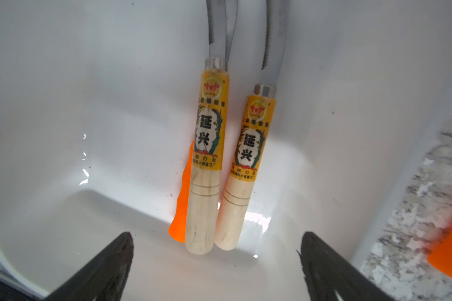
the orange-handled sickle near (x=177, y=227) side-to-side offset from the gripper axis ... left: 34 millimeters
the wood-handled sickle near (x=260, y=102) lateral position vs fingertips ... right: 36 millimeters
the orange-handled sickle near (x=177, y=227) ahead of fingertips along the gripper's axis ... 52 millimeters
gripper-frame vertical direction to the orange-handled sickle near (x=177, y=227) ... down
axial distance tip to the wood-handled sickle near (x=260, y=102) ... 70 millimeters
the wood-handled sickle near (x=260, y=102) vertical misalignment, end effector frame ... up: 54 millimeters
